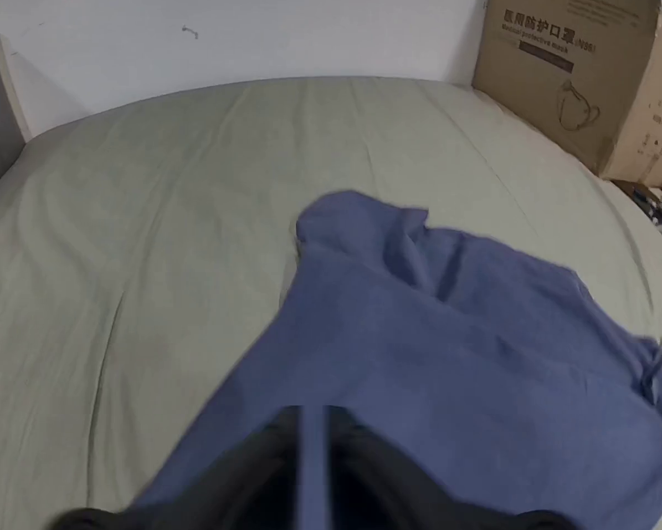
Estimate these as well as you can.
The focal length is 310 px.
Relative to the camera, is pixel x=553, y=180 nearer than pixel x=254, y=288? Answer yes or no.
Answer:
No.
Guess how far pixel x=321, y=120 is from the lens. Use centimeters.
Answer:
55.1 cm.
So is pixel x=335, y=224 further from the camera than 60 cm, would you say? Answer yes or no.
Answer:
No.
Find the distance between pixel x=348, y=59 and the camera. Use centimeters.
Answer:
80.1 cm.
How far is pixel x=118, y=361 from me, looking through this camera, in centimeters?
Answer:
21.7 cm.
